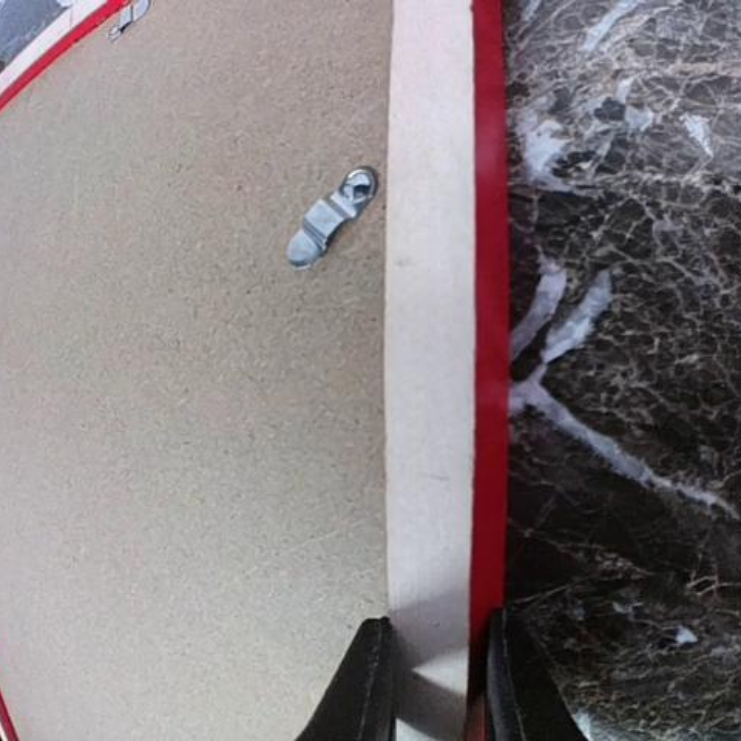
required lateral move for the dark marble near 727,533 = right
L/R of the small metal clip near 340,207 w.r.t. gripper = left
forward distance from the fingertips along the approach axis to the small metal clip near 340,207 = 4.3 centimetres
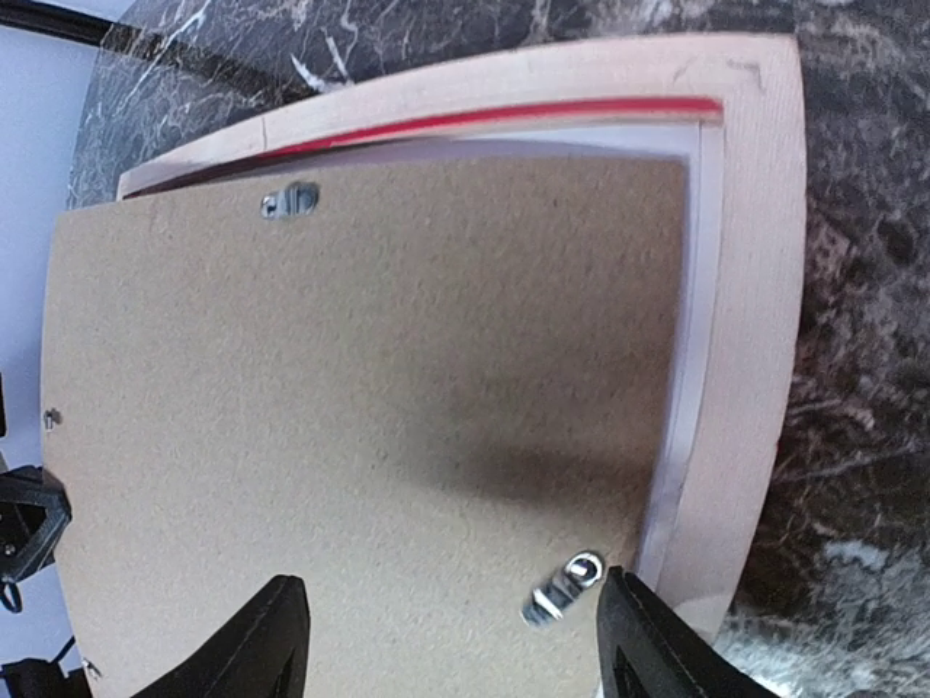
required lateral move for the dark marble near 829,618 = right
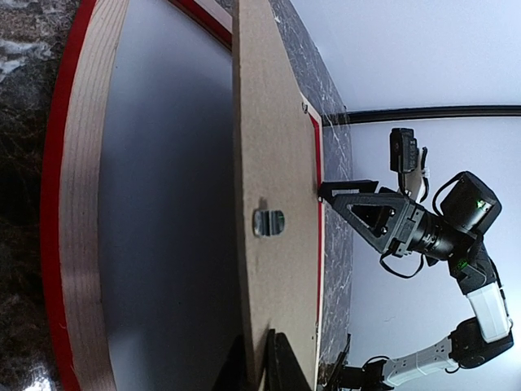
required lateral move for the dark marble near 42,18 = left
